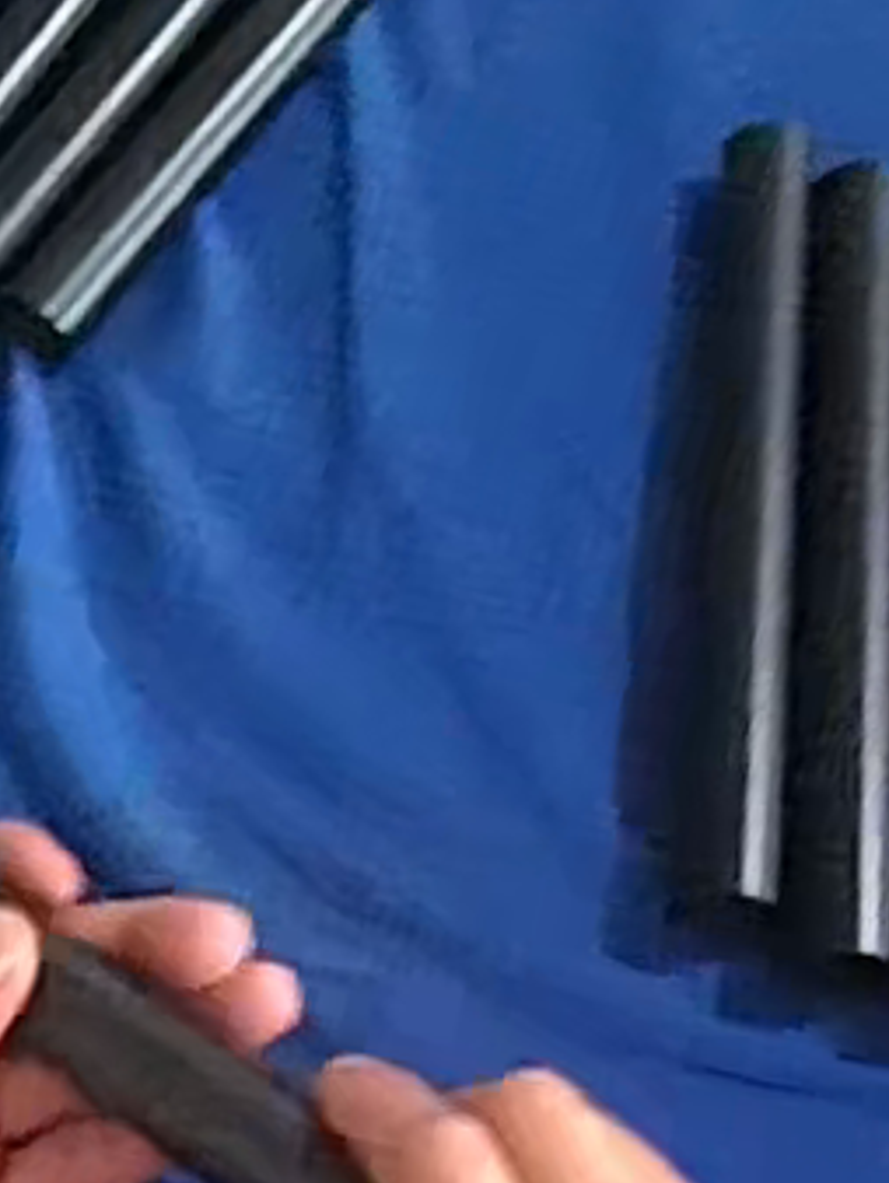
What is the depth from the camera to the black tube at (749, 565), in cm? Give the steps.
Edges: (759, 125), (729, 901)
True size across the view ≈ 19.1 cm
Size in the image = sqrt((759 - 729)^2 + (901 - 125)^2) = 777 px
Focal length ≈ 2100 px
Distance = focal length * true size / size in the image = 2100 * 19.1 / 777 = 51.6 cm
